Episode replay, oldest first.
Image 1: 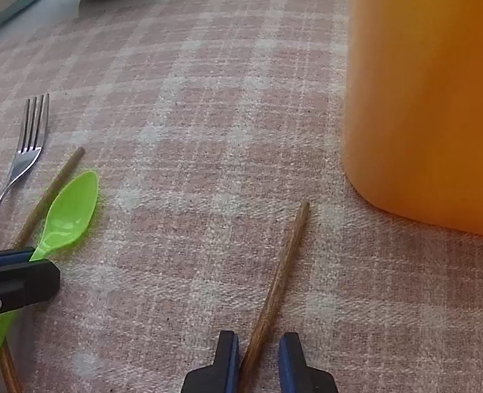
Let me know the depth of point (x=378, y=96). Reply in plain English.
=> The range from the camera to point (x=378, y=96) is 9.4 centimeters.
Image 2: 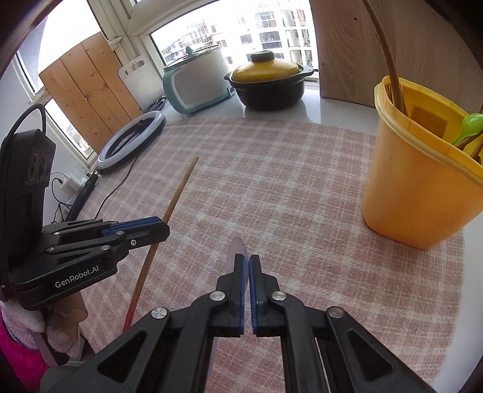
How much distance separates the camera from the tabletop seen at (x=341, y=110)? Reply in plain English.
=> From the viewpoint of this photo, the tabletop seen at (x=341, y=110) is 30.5 centimeters away.
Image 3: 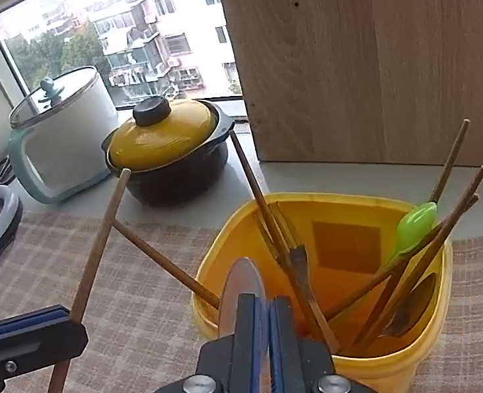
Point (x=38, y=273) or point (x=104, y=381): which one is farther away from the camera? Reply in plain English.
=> Of point (x=38, y=273) and point (x=104, y=381), the one farther from the camera is point (x=38, y=273).
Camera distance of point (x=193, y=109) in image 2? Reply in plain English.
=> Point (x=193, y=109) in image 2 has a depth from the camera of 42.6 centimeters.
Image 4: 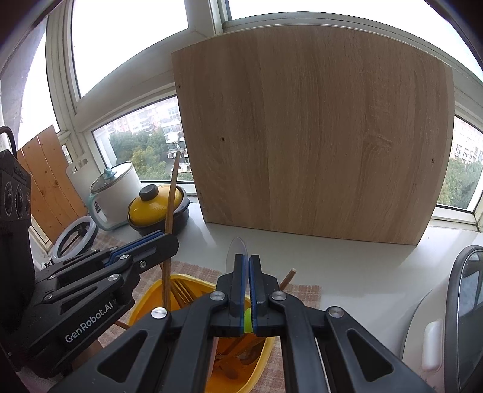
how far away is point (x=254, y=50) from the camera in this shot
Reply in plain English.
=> The camera depth at point (x=254, y=50) is 21.8 centimeters.
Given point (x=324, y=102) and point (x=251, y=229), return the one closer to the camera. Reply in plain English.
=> In this photo, of point (x=324, y=102) and point (x=251, y=229), the one closer to the camera is point (x=324, y=102).
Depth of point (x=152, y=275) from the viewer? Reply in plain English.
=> The range from the camera to point (x=152, y=275) is 36.1 centimeters.
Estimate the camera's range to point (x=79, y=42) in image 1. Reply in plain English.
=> Point (x=79, y=42) in image 1 lies at roughly 24.2 centimeters from the camera.
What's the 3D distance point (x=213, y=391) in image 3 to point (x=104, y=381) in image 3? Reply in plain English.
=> distance from point (x=213, y=391) in image 3 to point (x=104, y=381) in image 3 is roughly 34.3 centimeters
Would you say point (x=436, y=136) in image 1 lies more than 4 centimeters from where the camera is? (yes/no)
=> yes
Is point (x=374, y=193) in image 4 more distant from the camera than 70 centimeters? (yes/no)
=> no
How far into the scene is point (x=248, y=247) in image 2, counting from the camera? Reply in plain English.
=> The distance from the camera to point (x=248, y=247) in image 2 is 20.9 centimeters.
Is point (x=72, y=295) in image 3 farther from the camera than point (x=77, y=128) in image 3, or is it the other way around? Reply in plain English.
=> Between point (x=72, y=295) in image 3 and point (x=77, y=128) in image 3, the more distant from the lens is point (x=77, y=128) in image 3.
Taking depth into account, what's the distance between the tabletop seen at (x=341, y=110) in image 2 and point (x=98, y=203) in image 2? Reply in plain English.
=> The straight-line distance between the tabletop seen at (x=341, y=110) in image 2 and point (x=98, y=203) in image 2 is 60.0 centimeters.
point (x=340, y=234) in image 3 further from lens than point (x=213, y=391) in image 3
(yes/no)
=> yes
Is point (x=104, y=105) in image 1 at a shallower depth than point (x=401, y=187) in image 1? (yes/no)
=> no
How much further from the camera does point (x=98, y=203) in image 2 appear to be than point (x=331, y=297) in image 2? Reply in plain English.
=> The difference in camera distance, point (x=98, y=203) in image 2 minus point (x=331, y=297) in image 2, is 20.4 centimeters.
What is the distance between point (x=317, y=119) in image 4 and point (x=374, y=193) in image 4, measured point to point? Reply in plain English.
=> The estimated distance from point (x=374, y=193) in image 4 to point (x=317, y=119) in image 4 is 17.3 centimeters.
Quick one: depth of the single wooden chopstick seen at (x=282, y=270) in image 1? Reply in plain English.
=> The distance between the camera and the single wooden chopstick seen at (x=282, y=270) in image 1 comes out to 13.4 centimeters.
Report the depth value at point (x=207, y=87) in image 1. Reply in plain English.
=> As far as I can tell, point (x=207, y=87) in image 1 is 19.0 centimeters from the camera.
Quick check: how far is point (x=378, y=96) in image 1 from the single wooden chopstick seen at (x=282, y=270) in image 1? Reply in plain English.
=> The vector from point (x=378, y=96) in image 1 to the single wooden chopstick seen at (x=282, y=270) in image 1 has a length of 7.6 centimeters.
